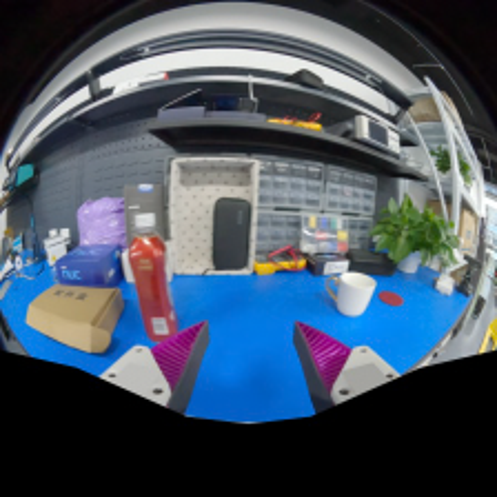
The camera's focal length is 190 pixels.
<question>From the camera's view, the space between the red bottle seen at 151,285 and the green plant lies on which side of the red bottle seen at 151,285, right or left?</question>
<answer>Right</answer>
<question>Held up as a printed transparency and seen from its printed side, which side of the red bottle seen at 151,285 would the white cup be on, left or right?</question>
<answer>Right</answer>
<question>If the green plant and the red bottle seen at 151,285 were lined up directly in front of the lens without changing how far each is from it, which would stay fully visible, the green plant or the red bottle seen at 151,285?</question>
<answer>The red bottle</answer>
<question>If the robot kept only the right half of the image, would the white cup still be visible?</question>
<answer>Yes</answer>
<question>To push the green plant off the farther of the photo's left and right edges, which side of it do I poke, right or left?</question>
<answer>Right</answer>
